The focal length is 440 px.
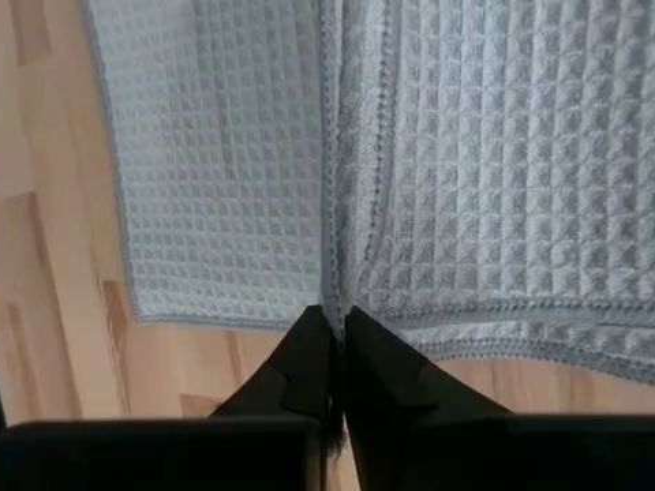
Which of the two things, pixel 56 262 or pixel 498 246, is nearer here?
pixel 498 246

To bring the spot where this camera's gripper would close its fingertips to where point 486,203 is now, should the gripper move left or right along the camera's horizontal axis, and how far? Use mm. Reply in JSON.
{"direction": "right", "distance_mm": 47}

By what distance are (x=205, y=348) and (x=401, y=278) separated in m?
0.126

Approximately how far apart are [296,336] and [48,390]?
29.0 centimetres

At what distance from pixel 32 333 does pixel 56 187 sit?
11.1 cm

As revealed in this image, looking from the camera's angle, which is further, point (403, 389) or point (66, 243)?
point (66, 243)

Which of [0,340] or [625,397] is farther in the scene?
[0,340]

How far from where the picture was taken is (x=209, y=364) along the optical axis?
0.225 metres

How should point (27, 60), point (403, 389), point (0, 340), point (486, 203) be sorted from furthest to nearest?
point (0, 340), point (27, 60), point (486, 203), point (403, 389)

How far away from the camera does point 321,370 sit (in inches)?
2.80

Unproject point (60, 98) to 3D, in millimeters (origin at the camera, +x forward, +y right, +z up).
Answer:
(230, -147, 81)

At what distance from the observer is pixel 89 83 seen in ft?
0.720

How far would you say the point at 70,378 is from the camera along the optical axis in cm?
27.6

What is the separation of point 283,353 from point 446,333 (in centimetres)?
8.3

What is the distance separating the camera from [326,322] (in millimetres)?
93

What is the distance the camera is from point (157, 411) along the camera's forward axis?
0.809 ft

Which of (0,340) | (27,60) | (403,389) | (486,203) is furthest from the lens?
(0,340)

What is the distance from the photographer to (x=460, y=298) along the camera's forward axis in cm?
14.3

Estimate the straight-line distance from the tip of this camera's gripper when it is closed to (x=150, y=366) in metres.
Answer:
0.175

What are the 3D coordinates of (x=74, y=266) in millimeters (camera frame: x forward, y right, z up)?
(253, -152, -13)

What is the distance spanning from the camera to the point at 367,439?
0.076 m

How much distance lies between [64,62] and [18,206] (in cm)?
10.0

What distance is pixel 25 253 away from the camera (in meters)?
0.270

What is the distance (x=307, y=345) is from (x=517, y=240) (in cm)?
8.7

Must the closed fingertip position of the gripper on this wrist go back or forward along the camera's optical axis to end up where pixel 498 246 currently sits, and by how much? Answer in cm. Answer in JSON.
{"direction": "forward", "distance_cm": 3.0}

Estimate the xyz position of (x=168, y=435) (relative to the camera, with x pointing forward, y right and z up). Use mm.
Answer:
(33, -12, -15)

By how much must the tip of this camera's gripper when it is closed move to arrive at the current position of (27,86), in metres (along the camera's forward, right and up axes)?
(0.129, -0.174, 0.110)
